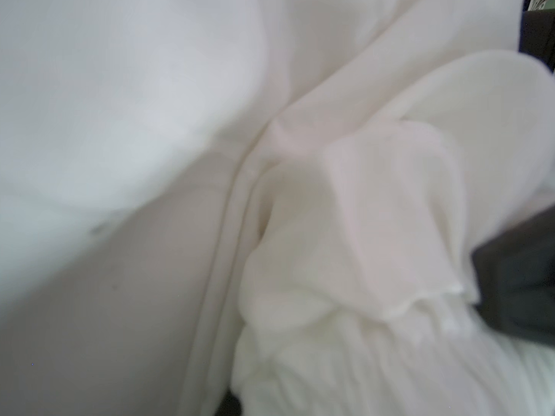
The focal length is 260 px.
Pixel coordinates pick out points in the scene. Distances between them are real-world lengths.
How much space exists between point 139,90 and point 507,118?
0.256ft

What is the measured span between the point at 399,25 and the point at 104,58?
0.067 metres

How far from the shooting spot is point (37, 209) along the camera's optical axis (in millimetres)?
40

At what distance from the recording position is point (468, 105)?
59 millimetres

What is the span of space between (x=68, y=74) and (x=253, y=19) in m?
0.032

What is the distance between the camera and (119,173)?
0.043 m

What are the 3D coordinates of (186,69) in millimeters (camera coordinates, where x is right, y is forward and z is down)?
(-15, 43, -21)

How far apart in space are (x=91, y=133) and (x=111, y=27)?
0.047ft

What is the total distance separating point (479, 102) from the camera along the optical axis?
0.059m

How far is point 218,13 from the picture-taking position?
0.144 feet

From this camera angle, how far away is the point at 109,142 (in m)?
0.041

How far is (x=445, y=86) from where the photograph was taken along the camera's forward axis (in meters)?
0.058

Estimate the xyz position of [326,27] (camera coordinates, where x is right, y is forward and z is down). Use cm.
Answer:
(1.2, 6.1, -4.1)

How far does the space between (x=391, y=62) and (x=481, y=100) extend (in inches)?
0.94

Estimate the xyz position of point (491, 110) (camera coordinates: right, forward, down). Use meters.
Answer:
(0.053, 0.058, -0.023)

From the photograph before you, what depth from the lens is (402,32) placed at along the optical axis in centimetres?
6.4

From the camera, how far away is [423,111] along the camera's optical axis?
0.195 feet
